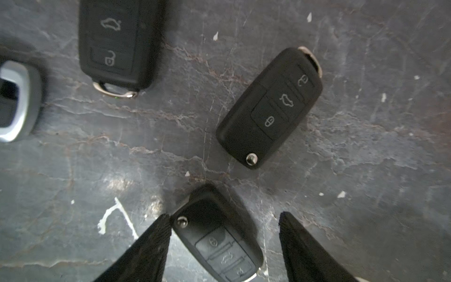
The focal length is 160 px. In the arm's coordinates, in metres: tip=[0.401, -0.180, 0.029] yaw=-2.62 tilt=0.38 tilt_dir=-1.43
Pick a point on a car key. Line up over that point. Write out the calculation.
Car key: at (281, 96)
Spot straight below the gripper: (225, 224)
Error right in the picture ≈ 0.028 m
Error up in the picture ≈ 0.071 m
Picture right, in the arm's axes = (cos(yaw), sin(yaw)) = (cos(-2.62), sin(-2.62)) = (-0.867, -0.498)
Picture up, in the arm's axes = (-sin(yaw), cos(yaw)) = (0.498, -0.867)
Move = error right * picture right + error up * picture up = 0.028 * (-0.867, -0.498) + 0.071 * (0.498, -0.867) = (0.011, -0.076) m
New position = tip + move = (0.401, -0.180) + (0.011, -0.076) = (0.412, -0.256) m
Distance to move = sqrt(0.011^2 + (-0.076)^2) = 0.077 m
Already lined up (within 0.02 m)? 0.077 >= 0.02, so no
